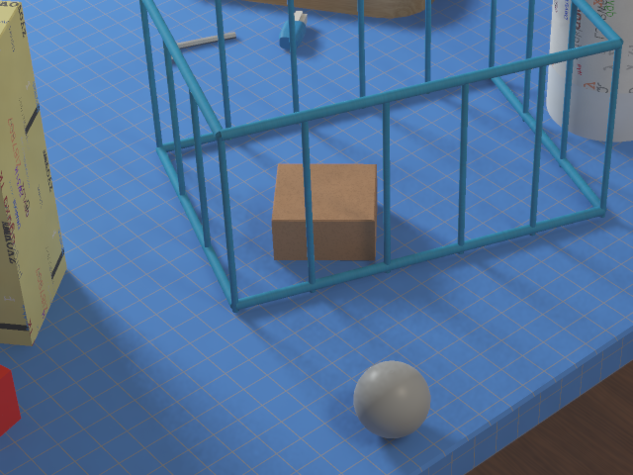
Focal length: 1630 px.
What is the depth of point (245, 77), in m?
1.197
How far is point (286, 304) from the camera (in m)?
1.000
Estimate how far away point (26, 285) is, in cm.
95.7
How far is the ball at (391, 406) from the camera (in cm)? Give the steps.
Actual span ≈ 4.2 cm
Endpoints: (391, 361), (391, 437)
Span in the image = 437 − 361 = 76 px
Depth = focal length × actual span / span in the image = 1630 × 4.2 / 76 = 90.1 cm
